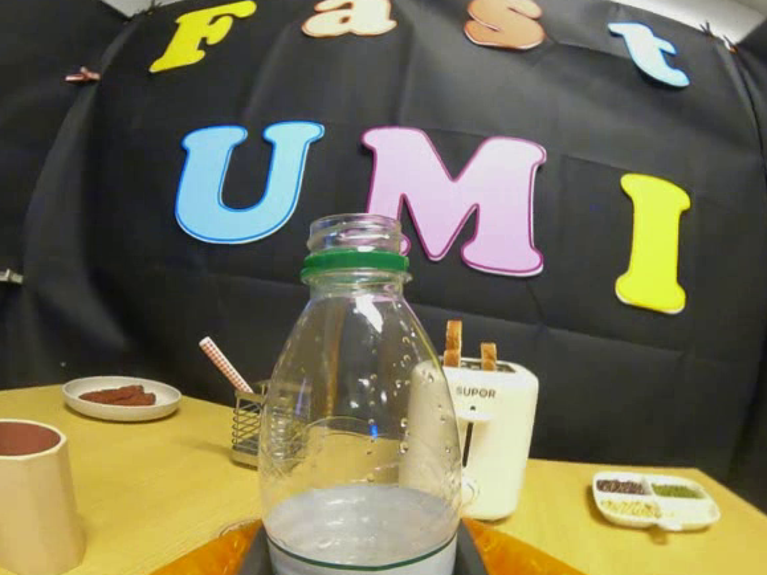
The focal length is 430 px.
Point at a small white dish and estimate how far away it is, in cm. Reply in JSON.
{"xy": [129, 414], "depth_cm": 55.9}
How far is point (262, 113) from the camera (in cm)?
80.1
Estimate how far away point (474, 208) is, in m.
0.711
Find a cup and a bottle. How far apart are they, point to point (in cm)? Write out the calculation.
Cup: at (12, 477), depth ~ 18.1 cm
Bottle: at (359, 453), depth ~ 10.3 cm
Offset across the image ~ 21.7 cm
Depth offset = 18.1 - 10.3 = 7.8 cm
Total distance = sqrt(offset across the image**2 + depth offset**2) = sqrt(21.7**2 + 7.8**2) = 23.1 cm
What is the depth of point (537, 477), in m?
0.494
